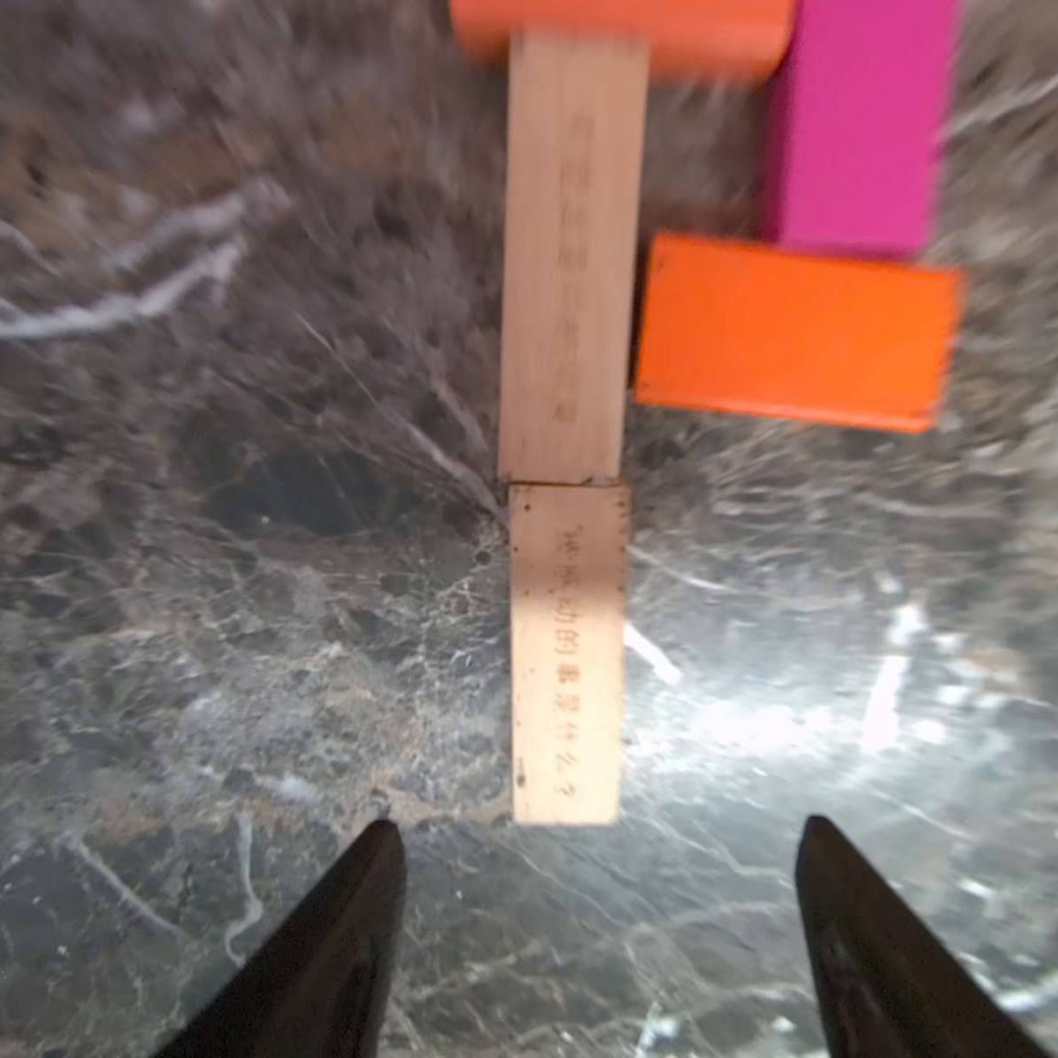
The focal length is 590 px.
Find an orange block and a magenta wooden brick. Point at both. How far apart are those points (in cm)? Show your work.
Orange block: pixel (787, 336), depth ≈ 11.5 cm
Magenta wooden brick: pixel (864, 78), depth ≈ 10.6 cm
Gap in the image plane ≈ 4.2 cm
Depth gap = 11.5 - 10.6 = 0.9 cm
Total distance = sqrt(gap in the image plane^2 + depth gap^2) = sqrt(4.2^2 + 0.9^2) = 4.3 cm
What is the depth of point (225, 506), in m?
0.135
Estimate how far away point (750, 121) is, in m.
0.120
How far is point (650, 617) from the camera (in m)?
0.143
